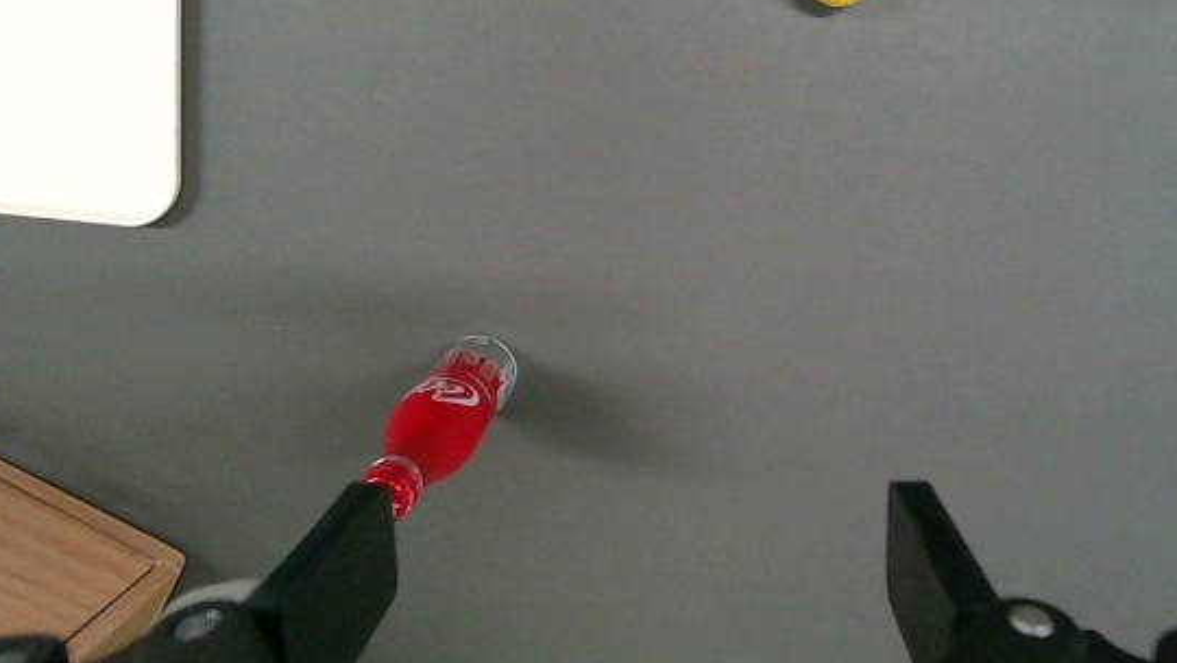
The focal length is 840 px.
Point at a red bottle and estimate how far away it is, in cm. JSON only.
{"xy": [434, 432], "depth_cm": 46.4}
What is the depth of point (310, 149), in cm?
57.4
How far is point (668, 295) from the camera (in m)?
0.589
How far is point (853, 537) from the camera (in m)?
0.617
